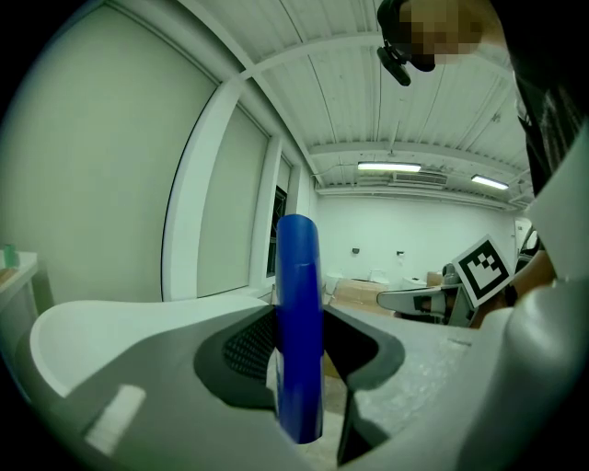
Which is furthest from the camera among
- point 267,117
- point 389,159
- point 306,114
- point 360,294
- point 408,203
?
point 408,203

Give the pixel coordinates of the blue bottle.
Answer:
(299, 322)

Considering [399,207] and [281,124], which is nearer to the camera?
[281,124]

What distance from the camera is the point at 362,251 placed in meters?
3.109

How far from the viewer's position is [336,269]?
326.3cm

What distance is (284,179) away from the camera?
7.644ft

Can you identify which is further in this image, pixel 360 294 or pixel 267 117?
pixel 267 117

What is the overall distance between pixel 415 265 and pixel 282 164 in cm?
360.2

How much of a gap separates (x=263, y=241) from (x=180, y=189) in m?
1.002

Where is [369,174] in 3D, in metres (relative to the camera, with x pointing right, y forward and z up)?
(1.698, 2.785, 1.440)

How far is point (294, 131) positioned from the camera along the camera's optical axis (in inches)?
67.97

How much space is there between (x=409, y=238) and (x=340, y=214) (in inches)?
71.30

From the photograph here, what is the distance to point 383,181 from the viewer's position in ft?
8.939

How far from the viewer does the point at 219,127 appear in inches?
35.56

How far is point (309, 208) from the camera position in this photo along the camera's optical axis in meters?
3.023

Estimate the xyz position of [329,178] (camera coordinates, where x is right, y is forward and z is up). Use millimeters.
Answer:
(880, 3297, 1478)

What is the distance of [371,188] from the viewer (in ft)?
9.177

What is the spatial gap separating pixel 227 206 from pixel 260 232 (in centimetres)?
49.3
